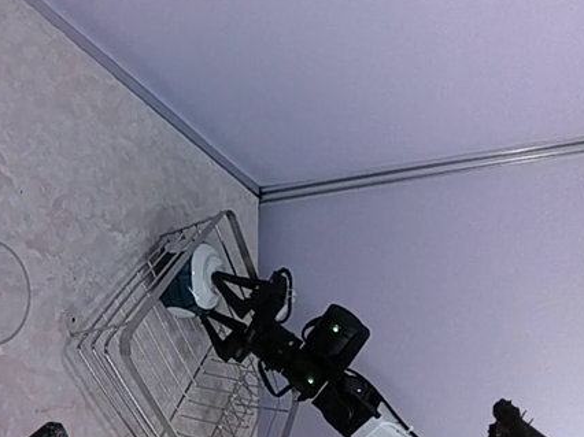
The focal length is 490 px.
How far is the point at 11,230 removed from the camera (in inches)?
17.42

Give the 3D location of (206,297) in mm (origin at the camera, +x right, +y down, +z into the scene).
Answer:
(-115, 107, 641)

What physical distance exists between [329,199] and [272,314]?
0.50 metres

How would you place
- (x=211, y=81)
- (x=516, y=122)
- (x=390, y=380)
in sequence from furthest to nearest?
(x=390, y=380) → (x=516, y=122) → (x=211, y=81)

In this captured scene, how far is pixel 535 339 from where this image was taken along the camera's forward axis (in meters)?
0.85

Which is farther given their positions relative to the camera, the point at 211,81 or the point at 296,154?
the point at 296,154

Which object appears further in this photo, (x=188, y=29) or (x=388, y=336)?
(x=388, y=336)

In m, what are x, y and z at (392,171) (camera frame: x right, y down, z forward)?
(0.221, -0.102, 1.047)

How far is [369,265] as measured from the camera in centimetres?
102.5

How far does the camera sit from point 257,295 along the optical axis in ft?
2.14

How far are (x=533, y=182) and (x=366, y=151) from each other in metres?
0.37

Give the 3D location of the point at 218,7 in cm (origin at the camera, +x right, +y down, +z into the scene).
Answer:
(-9.2, -27.0, 57.5)

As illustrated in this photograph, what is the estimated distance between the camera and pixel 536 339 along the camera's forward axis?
0.85 meters

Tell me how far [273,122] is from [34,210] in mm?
478

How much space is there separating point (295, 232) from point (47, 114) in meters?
0.69

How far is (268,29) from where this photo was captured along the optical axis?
618mm

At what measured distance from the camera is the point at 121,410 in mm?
557

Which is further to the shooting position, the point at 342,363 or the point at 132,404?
the point at 342,363

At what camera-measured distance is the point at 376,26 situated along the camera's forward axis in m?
0.62

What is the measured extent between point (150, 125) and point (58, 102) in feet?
0.64

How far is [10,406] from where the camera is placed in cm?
40.1

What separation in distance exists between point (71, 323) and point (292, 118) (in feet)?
1.69

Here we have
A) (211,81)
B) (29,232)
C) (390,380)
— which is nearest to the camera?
(29,232)
